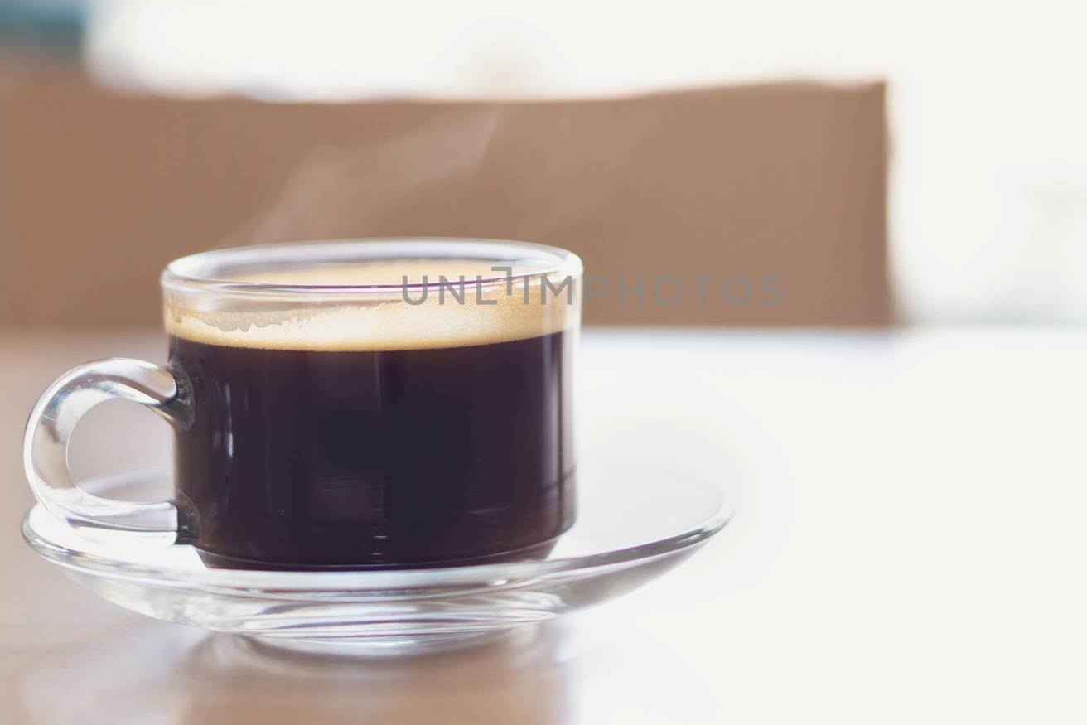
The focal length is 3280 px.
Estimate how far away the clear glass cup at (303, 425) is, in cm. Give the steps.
Edges: (30, 411), (573, 411)
True size ≈ 14.8 cm
Size in pixels = 573 − 30 = 543 px
Distance from the camera = focal length × true size ÷ size in pixels = 3280 × 14.8 ÷ 543 = 89.4 cm
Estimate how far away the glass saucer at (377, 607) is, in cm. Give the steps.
Edges: (42, 559), (730, 505)
True size ≈ 17.6 cm
Size in pixels = √((730 − 42)² + (559 − 505)²) = 690 px
Distance from the camera = focal length × true size ÷ size in pixels = 3280 × 17.6 ÷ 690 = 83.7 cm
